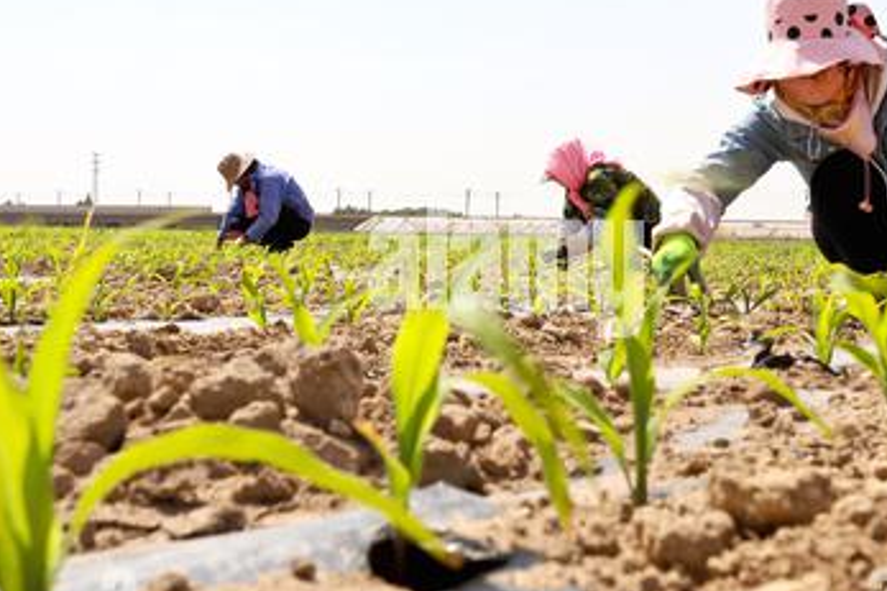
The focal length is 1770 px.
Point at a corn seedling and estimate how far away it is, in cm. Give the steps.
Location: (412, 405)
Edges: (400, 566), (425, 310)
Apparent size = √((425 - 400)² + (566 - 310)²) = 257 px
Real size ≈ 12.3 cm
Depth = focal length × real size / apparent size = 1770 × 12.3 / 257 = 84.7 cm
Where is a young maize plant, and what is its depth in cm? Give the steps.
Location: (642, 364)
Edges: (619, 195), (647, 500)
Apparent size = √((647 - 619)² + (500 - 195)²) = 306 px
Real size ≈ 16.6 cm
Depth = focal length × real size / apparent size = 1770 × 16.6 / 306 = 96.0 cm
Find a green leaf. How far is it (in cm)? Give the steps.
Location: (246, 451)
Edges: (108, 461), (446, 548)
Apparent size = √((446 - 108)² + (548 - 461)²) = 349 px
Real size ≈ 14.8 cm
Depth = focal length × real size / apparent size = 1770 × 14.8 / 349 = 75.1 cm
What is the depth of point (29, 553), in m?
0.736
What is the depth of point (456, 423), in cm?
110.0
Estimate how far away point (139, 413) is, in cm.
112.9
